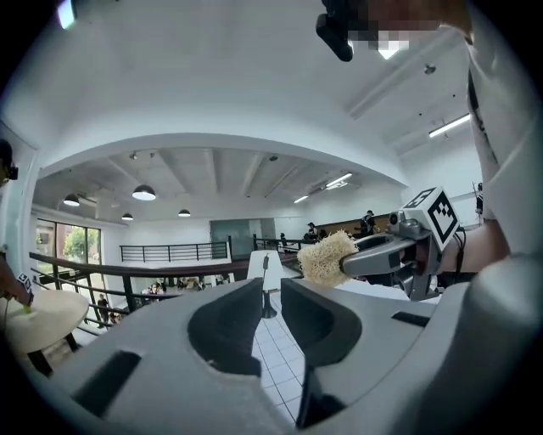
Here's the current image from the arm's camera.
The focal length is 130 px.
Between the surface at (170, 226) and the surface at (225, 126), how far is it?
19 ft

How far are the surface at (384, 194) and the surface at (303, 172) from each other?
10 ft

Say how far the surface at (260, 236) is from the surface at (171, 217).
14 ft

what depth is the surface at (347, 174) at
12 ft

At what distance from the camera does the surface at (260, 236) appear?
21 ft

